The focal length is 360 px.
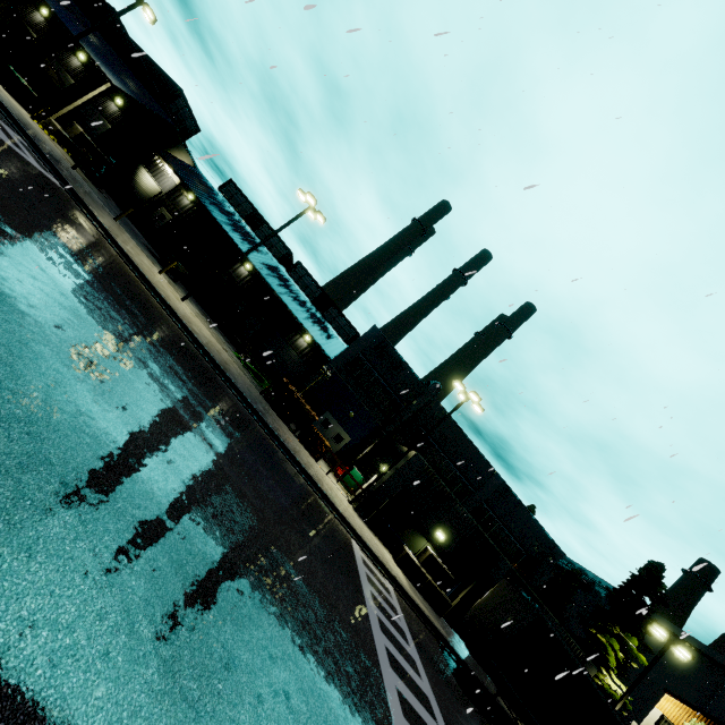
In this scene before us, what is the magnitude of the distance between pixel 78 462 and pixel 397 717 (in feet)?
25.2

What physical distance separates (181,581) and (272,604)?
217cm

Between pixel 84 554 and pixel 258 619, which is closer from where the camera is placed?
pixel 84 554

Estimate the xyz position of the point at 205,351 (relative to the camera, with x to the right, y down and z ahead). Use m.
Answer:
(-7.21, -0.49, 16.66)

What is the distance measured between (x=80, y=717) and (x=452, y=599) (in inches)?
906

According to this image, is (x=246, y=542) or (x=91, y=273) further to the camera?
(x=91, y=273)

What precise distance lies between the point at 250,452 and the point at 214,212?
2771 centimetres

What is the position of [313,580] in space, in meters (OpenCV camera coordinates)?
(-1.17, 5.16, 8.57)

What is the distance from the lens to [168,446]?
703 centimetres

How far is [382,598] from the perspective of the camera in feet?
42.9

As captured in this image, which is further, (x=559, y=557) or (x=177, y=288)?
(x=559, y=557)

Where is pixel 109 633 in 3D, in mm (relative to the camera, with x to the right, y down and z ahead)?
(-2320, 2487, 3322)

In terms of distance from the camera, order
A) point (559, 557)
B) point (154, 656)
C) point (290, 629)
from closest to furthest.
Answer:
point (154, 656)
point (290, 629)
point (559, 557)

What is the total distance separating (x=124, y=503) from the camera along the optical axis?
4.76 m

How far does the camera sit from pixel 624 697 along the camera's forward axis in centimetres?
2191

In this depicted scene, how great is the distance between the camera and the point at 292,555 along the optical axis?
338 inches

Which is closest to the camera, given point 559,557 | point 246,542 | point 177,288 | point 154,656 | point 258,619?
point 154,656

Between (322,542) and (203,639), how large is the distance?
25.5ft

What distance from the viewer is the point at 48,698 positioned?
2.59m

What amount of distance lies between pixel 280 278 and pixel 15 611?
112ft

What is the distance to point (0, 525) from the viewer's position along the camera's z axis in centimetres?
317

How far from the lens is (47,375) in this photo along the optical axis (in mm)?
5305

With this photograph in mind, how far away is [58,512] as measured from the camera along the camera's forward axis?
378cm
